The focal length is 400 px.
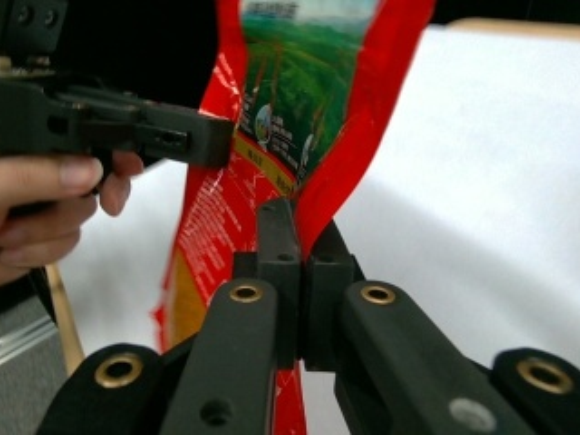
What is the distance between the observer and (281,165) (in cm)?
13.8

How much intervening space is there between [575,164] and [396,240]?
0.428 ft

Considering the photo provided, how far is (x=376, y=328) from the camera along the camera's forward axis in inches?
2.56

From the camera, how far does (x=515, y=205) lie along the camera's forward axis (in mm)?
257

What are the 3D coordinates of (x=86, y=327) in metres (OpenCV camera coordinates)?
(-0.137, 0.074, 0.253)

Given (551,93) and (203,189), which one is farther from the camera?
(551,93)

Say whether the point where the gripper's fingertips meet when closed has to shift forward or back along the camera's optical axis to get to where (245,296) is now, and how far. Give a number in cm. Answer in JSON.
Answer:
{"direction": "back", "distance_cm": 3.9}

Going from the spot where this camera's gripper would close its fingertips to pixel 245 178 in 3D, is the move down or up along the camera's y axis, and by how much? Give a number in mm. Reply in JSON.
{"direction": "up", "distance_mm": 23}

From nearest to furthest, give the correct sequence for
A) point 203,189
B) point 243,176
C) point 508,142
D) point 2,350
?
point 243,176
point 203,189
point 508,142
point 2,350

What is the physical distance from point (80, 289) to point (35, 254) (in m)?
0.097

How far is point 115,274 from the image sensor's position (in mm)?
287

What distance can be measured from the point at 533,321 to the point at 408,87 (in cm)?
27.7

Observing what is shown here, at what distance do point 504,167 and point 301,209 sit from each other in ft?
0.778

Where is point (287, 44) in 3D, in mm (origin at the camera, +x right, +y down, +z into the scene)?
(-1, -52, 119)

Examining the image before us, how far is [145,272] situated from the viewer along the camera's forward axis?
0.923 feet

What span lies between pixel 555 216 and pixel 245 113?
0.642 feet

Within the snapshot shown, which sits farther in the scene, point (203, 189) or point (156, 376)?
point (203, 189)

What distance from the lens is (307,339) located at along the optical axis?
0.085 metres

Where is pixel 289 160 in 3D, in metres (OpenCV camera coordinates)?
(-0.001, -0.019, 0.131)

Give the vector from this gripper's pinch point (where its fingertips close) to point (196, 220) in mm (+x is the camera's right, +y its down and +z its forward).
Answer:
(-47, -5, 86)

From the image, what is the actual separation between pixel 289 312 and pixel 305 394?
0.129 metres

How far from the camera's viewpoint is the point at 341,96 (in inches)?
3.68

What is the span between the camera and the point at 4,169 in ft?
0.513

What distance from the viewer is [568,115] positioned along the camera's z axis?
0.315 meters

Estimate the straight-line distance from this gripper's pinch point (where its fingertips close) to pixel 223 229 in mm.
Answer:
74

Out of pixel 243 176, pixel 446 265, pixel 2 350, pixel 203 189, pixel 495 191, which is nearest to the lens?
pixel 243 176

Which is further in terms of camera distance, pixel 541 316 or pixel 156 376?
pixel 541 316
